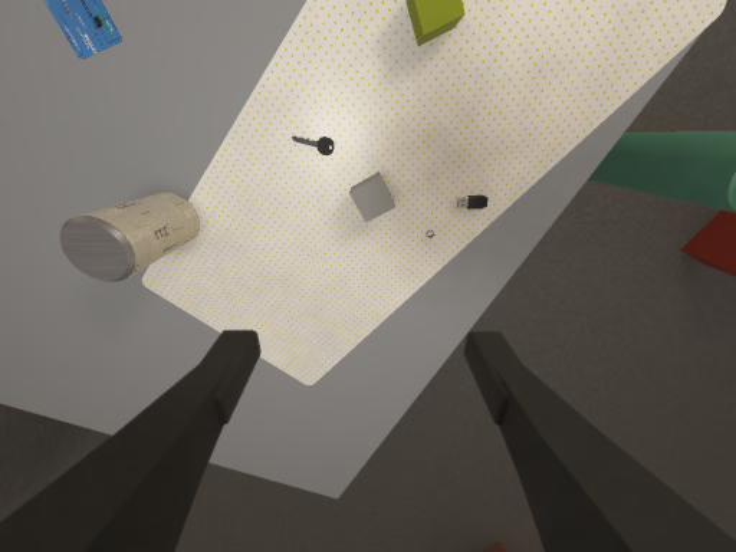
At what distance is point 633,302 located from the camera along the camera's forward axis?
133.9 cm

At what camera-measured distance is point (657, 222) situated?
1174 millimetres

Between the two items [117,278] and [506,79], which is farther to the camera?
[506,79]

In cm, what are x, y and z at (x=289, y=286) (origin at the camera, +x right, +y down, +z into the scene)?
(-11.3, 1.6, 41.9)

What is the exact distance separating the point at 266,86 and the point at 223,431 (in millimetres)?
590

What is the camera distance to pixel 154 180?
0.357 metres

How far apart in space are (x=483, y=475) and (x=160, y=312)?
7.363ft

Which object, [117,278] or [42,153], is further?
[42,153]

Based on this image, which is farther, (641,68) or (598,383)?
(598,383)

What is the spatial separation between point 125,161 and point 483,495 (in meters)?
2.625

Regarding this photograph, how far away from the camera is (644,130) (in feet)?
3.382

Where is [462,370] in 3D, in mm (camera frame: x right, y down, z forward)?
(498, 498, 1537)

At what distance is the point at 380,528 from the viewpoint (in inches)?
89.06

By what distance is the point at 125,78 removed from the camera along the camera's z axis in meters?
0.311

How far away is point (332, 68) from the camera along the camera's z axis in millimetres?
303

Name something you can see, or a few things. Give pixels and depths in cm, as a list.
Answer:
- key [319,144]: 33.3 cm
- can [128,236]: 26.8 cm
- plug [472,201]: 35.2 cm
- cube [433,17]: 25.5 cm
- block [373,197]: 32.3 cm

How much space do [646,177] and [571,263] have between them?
954 mm

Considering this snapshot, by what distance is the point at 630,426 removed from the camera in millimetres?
1703
